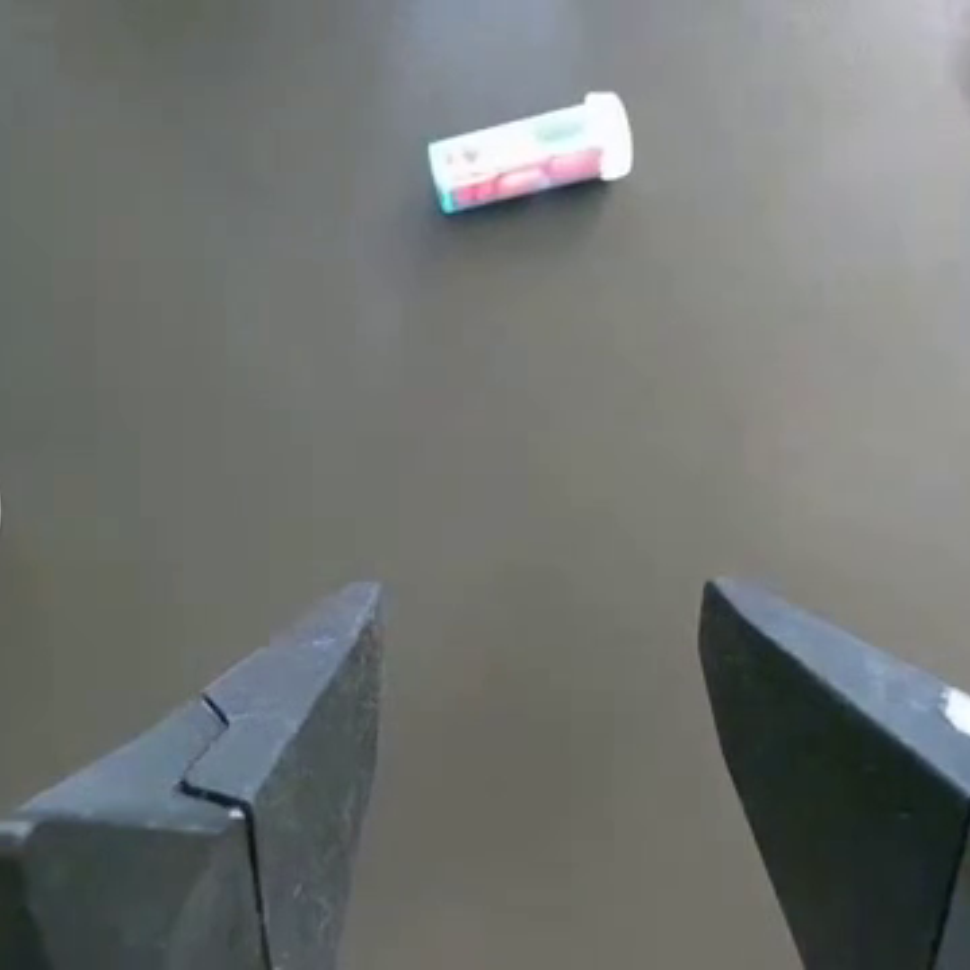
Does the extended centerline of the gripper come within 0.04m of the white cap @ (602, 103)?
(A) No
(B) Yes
(A)
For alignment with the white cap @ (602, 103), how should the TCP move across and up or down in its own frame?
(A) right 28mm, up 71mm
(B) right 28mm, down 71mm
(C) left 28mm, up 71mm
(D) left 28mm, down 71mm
(A)
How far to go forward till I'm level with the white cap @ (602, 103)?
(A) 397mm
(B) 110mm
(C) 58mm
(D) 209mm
(D)
